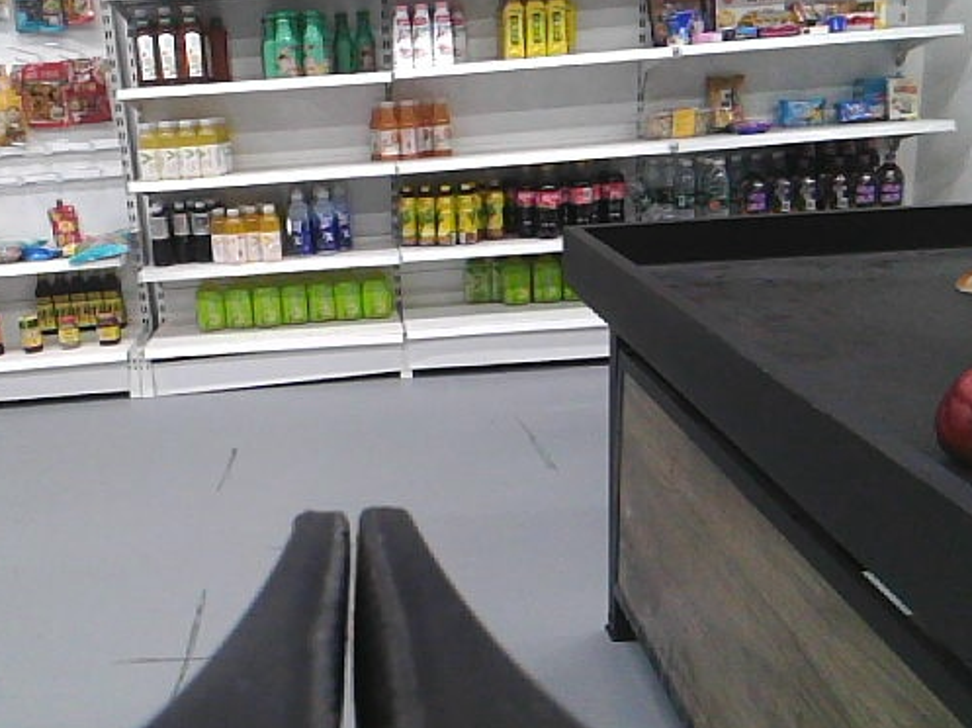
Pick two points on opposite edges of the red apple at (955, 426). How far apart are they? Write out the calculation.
True size ≈ 6.9 cm
Endpoints: (955, 380), (955, 460)
Size in the image = 460 - 380 = 80 px
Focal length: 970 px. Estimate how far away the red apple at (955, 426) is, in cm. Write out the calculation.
Depth = focal length × true size / size in the image = 970 × 6.9 / 80 = 83.7 cm
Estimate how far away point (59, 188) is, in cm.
343.7
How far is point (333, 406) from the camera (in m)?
3.002
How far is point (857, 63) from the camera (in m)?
3.311
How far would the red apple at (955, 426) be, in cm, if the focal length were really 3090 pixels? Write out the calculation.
Depth = focal length × true size / size in the image = 3090 × 6.9 / 80 = 266.5 cm
